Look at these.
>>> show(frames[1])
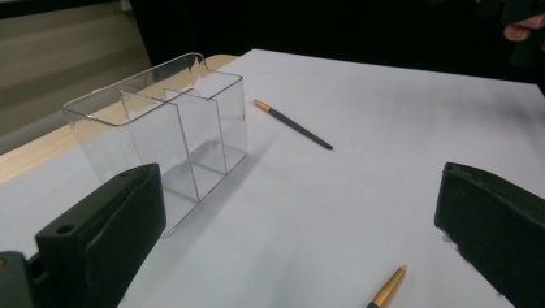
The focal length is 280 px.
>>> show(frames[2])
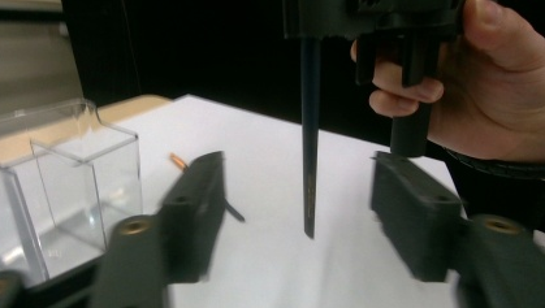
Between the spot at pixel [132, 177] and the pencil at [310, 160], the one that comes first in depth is the pencil at [310, 160].
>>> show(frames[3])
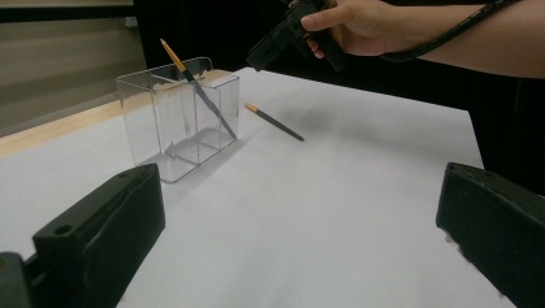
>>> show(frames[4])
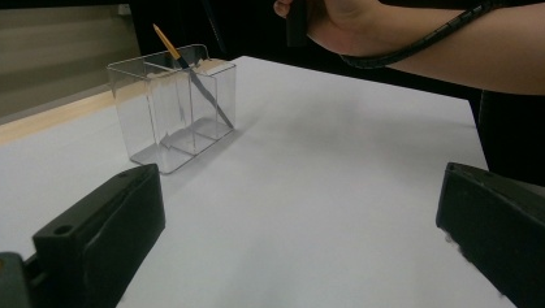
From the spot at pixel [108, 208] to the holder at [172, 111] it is 21.6 cm.
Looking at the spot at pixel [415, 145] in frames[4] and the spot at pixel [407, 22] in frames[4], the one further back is the spot at pixel [415, 145] in frames[4].
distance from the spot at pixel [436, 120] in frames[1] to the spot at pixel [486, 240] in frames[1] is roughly 32.6 cm
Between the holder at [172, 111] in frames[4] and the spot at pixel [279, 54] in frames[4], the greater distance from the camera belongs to the spot at pixel [279, 54] in frames[4].
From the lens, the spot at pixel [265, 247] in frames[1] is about 21.0 cm away.
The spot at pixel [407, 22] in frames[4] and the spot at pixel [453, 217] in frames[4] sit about 26.0 cm from each other.
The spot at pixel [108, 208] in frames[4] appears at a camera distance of 6.2 cm.
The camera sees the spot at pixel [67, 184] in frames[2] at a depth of 17.0 cm.
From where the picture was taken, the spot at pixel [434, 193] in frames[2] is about 7.4 cm away.
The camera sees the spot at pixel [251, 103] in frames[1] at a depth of 40.2 cm.
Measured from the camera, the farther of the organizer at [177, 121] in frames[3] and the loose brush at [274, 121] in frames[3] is the loose brush.
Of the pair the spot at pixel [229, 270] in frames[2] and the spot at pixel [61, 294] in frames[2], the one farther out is the spot at pixel [229, 270] in frames[2].
